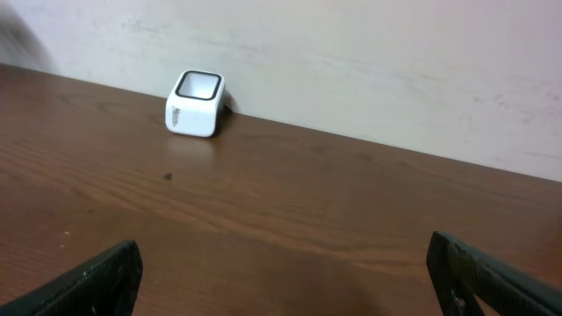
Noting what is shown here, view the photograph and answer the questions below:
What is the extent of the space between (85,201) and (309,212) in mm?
274

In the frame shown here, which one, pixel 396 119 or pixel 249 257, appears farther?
pixel 396 119

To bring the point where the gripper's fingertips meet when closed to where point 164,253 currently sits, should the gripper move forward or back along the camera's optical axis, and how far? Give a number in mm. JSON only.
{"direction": "forward", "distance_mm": 195}

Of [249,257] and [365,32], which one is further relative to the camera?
[365,32]

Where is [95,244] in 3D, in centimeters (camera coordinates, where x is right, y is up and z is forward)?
(-18.5, -8.9, 28.6)

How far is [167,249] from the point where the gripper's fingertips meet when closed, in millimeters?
239

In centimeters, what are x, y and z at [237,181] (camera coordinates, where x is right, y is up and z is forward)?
(-5.9, -3.6, 41.5)

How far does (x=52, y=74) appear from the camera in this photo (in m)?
0.671

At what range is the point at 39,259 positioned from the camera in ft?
0.866

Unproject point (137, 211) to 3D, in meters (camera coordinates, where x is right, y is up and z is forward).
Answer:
(-0.167, -0.064, 0.335)

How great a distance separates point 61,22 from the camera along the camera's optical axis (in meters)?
0.612

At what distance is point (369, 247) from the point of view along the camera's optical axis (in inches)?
13.37

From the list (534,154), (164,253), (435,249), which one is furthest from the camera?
(534,154)

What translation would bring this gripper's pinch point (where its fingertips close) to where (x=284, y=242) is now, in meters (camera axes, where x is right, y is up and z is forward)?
(0.008, -0.064, 0.232)

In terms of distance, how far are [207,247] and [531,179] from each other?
2.105 ft

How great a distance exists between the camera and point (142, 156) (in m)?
0.432

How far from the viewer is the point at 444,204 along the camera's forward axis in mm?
442

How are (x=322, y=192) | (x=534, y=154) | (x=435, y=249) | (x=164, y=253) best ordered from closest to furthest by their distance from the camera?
(x=435, y=249)
(x=164, y=253)
(x=322, y=192)
(x=534, y=154)

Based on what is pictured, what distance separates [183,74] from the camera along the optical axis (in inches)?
21.04

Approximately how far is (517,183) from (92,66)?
3.046 feet

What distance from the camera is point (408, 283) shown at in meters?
0.302

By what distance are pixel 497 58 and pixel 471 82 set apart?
0.052m

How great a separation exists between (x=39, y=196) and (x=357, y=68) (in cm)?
52.4

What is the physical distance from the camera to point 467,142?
0.566 metres

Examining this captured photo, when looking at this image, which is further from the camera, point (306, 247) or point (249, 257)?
point (306, 247)

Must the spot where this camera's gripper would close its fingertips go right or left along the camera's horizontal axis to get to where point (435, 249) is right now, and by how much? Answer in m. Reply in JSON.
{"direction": "right", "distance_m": 0.051}

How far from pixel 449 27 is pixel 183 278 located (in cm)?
55.1
